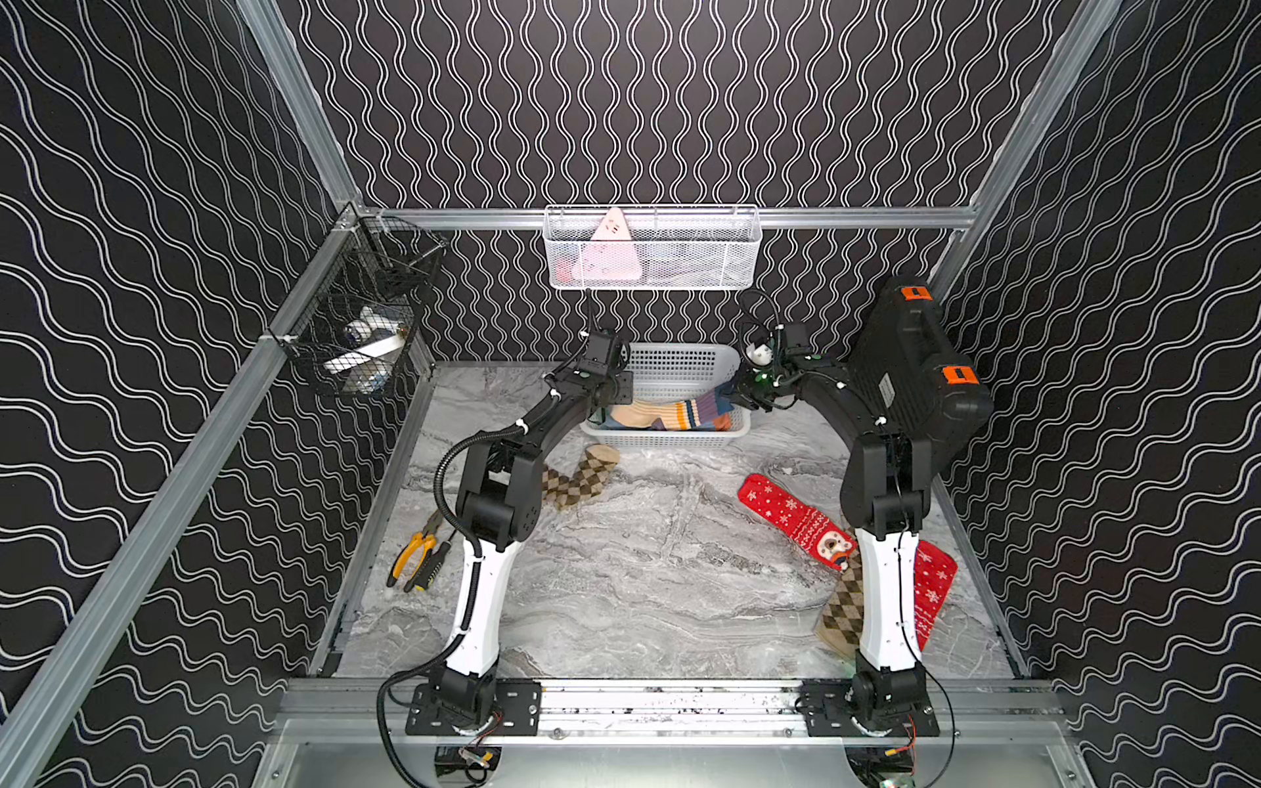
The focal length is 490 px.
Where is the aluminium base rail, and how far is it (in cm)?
(596, 708), 77.2 cm
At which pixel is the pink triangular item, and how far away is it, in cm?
(611, 254), 87.8 cm
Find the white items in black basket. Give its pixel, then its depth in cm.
(368, 362), 74.4 cm
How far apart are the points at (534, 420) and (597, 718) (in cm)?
47.7
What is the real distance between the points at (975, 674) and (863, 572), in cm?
34.0
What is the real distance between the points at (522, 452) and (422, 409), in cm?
66.7
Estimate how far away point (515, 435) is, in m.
0.631
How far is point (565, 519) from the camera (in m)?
0.971
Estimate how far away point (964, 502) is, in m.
0.998
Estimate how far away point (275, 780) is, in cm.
70.6
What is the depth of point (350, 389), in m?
0.793
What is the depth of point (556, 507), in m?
0.967
